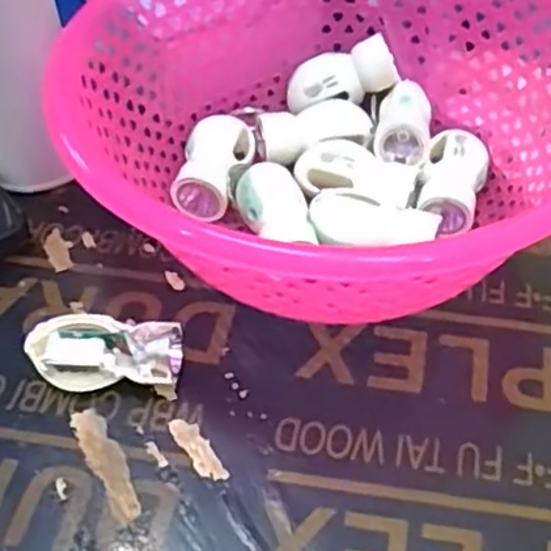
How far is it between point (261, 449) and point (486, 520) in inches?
3.89

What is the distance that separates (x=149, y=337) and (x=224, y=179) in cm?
10.0

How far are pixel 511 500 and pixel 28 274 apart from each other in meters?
0.260

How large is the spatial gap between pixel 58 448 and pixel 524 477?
200 millimetres

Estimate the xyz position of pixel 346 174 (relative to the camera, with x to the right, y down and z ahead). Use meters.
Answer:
(0.037, -0.052, 0.405)

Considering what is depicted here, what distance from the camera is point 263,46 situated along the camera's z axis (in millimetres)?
465

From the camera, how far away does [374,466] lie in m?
0.326

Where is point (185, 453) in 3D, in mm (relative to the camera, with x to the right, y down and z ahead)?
(-39, 77, 335)

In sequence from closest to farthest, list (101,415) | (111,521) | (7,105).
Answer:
(111,521) < (101,415) < (7,105)

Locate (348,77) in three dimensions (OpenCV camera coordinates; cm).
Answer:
(4.3, -11.3, 45.0)

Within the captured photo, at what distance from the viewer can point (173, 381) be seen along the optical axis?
351 mm

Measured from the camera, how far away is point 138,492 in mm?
323

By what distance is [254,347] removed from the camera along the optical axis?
369 mm

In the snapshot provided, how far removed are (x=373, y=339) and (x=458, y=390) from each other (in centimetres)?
4.8

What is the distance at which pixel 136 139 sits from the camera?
0.412 meters

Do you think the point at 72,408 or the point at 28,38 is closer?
the point at 72,408

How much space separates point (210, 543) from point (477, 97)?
0.951 ft

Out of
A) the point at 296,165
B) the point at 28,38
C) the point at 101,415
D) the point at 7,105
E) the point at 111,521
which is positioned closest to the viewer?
the point at 111,521

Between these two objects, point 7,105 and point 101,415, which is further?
point 7,105

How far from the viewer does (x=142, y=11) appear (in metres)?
0.416

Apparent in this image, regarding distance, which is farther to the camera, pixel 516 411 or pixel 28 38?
pixel 28 38

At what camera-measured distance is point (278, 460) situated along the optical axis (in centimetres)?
32.9

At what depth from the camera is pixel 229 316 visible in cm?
38.3
